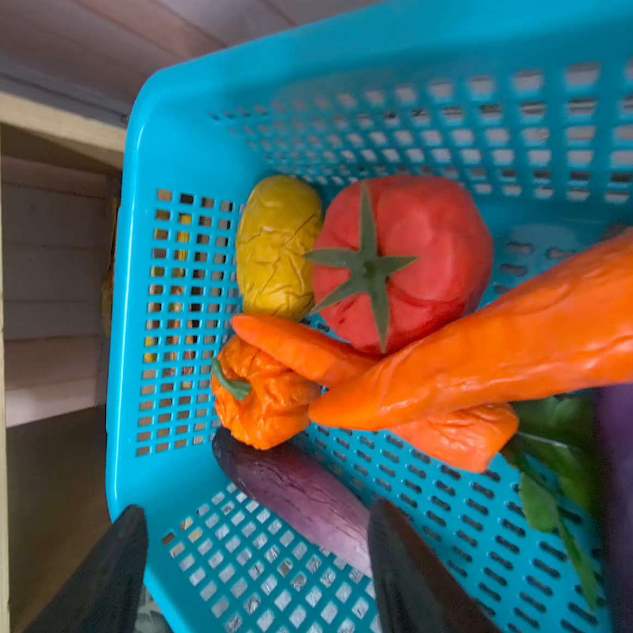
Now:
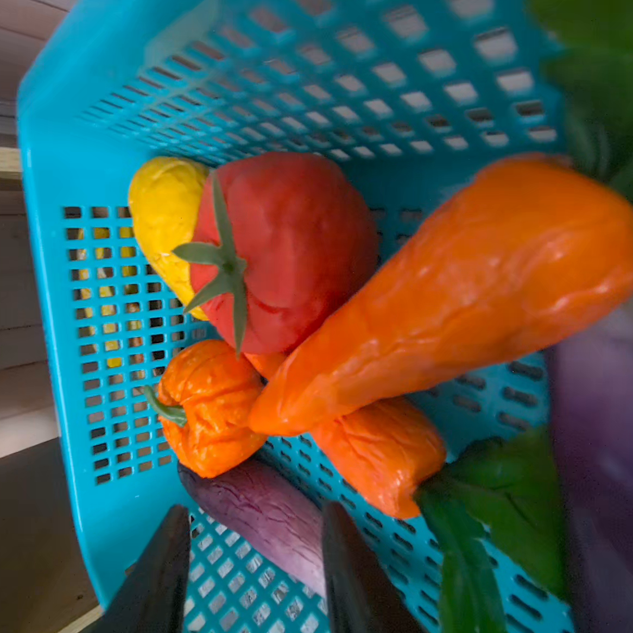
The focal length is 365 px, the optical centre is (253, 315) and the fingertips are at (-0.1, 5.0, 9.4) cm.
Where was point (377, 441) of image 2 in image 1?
[467, 424]
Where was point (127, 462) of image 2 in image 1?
[166, 437]
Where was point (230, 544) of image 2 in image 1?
[262, 521]
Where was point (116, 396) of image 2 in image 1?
[168, 372]
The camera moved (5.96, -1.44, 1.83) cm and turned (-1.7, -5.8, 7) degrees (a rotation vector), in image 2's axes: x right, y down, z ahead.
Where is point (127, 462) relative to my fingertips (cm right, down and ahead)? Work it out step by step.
In image 1: (166, 437)
Lens distortion: small
Without the rotation = (166, 437) rotated by (1.7, 5.8, -7) degrees = (219, 430)
Parallax in x = 219 - 127 = 92 px
Pixels from centre = 219 - 253 = -34 px
Depth = (focal length * move right - pixels from centre * move ahead) / parallax = (365 * 5.96 - (-34) * 1.83) / 92 = (2175.4 - (-62.22)) / 92 = 2237.62 / 92 = 24.3 cm
Right of the camera ~ -8.3 cm
Down from the camera ~ 9.2 cm
Offset = (right, down, depth) - fingertips = (-8.3, 9.2, 24.3) - (-0.1, 5.0, 9.4) = (-8.2, 4.2, 14.9) cm
Between the fingers? no
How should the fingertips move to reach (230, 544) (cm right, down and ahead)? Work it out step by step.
In image 1: (262, 521)
Lens distortion: small
Without the rotation = (262, 521) rotated by (1.7, 5.8, -7) degrees = (323, 504)
Parallax in x = 323 - 230 = 93 px
Pixels from centre = 323 - 253 = 70 px
Depth = (focal length * move right - pixels from centre * move ahead) / parallax = (365 * 5.96 - 70 * 1.83) / 93 = (2175.4 - 128.1) / 93 = 2047.3 / 93 = 22.0 cm
Right of the camera ~ -1.3 cm
Down from the camera ~ 13.0 cm
Offset = (right, down, depth) - fingertips = (-1.3, 13.0, 22.0) - (-0.1, 5.0, 9.4) = (-1.2, 8.0, 12.6) cm
Between the fingers? no
